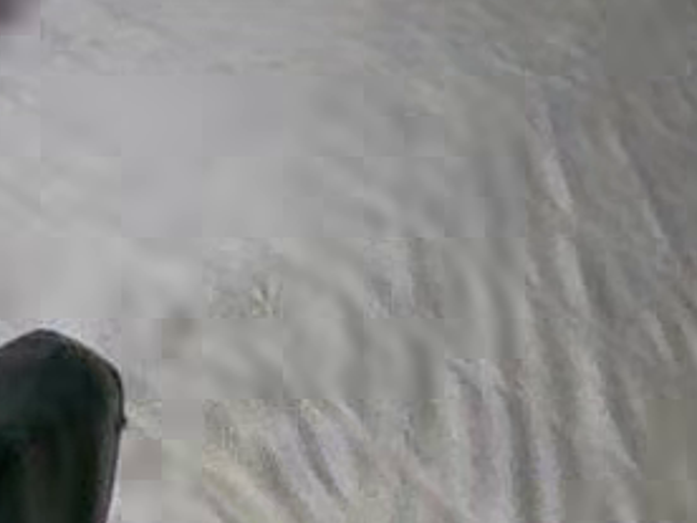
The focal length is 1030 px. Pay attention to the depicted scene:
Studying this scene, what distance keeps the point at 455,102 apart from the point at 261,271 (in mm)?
306

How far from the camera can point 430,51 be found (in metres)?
1.050

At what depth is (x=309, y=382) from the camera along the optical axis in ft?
2.137

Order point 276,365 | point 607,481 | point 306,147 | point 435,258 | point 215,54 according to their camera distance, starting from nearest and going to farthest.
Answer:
point 607,481 < point 276,365 < point 435,258 < point 306,147 < point 215,54

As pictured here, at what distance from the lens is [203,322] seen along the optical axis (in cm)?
70.3

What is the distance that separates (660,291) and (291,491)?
31.6cm

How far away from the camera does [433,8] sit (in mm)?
1141

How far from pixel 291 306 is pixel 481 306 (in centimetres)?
13.1

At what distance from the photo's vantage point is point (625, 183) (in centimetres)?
85.0

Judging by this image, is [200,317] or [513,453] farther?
[200,317]

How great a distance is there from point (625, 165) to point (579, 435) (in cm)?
33.4

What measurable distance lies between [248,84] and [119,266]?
300 mm

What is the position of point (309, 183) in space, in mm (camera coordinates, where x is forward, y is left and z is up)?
(848, 32, 62)

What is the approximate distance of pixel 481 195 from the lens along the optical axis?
830 mm

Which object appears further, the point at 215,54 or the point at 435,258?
the point at 215,54

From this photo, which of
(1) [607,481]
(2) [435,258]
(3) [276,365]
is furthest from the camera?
(2) [435,258]

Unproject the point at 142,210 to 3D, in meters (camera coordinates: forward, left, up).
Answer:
(0.814, 0.161, 0.038)

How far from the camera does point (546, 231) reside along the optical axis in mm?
790

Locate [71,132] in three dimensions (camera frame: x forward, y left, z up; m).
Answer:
(0.916, 0.242, 0.111)

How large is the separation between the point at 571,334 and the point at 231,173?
12.72 inches

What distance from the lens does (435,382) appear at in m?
0.650

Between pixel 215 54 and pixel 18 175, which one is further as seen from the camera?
pixel 215 54

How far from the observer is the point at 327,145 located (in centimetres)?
89.8
